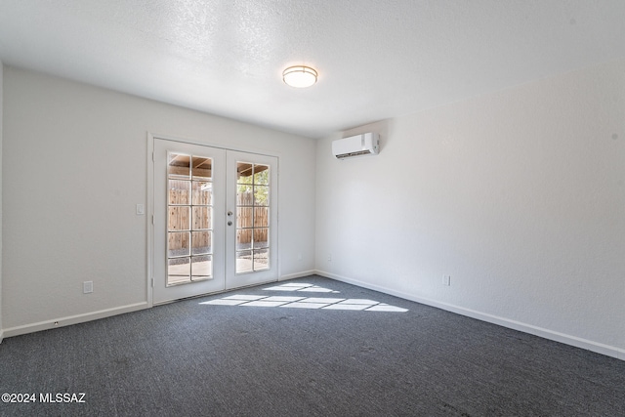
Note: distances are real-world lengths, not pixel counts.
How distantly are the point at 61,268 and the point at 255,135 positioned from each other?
2920 mm

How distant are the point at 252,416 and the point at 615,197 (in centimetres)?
334

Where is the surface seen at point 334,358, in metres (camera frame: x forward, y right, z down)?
(2.46, 0.18, 1.26)

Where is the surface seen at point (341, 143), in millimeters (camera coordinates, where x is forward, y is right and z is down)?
(4734, 465, -1056)

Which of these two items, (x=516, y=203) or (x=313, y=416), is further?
(x=516, y=203)

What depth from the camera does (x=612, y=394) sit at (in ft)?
6.64

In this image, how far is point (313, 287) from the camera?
15.0ft

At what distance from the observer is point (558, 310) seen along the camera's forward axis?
9.19 ft

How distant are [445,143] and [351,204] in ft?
5.70

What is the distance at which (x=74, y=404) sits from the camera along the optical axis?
6.12 feet

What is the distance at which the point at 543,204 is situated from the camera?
2.90 metres

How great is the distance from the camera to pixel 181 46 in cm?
241

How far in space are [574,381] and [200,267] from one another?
157 inches

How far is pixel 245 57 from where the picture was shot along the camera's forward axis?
8.38ft

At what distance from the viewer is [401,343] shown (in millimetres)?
2748

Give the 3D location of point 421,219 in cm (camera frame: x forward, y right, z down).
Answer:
(389, 144, 14)

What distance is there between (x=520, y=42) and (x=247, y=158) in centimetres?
349

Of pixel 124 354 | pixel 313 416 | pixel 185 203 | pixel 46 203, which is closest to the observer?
pixel 313 416

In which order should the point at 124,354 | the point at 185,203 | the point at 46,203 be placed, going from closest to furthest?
the point at 124,354, the point at 46,203, the point at 185,203

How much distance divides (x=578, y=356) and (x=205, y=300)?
156 inches

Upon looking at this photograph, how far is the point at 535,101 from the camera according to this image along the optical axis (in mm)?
2932

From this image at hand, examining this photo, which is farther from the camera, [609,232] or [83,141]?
[83,141]
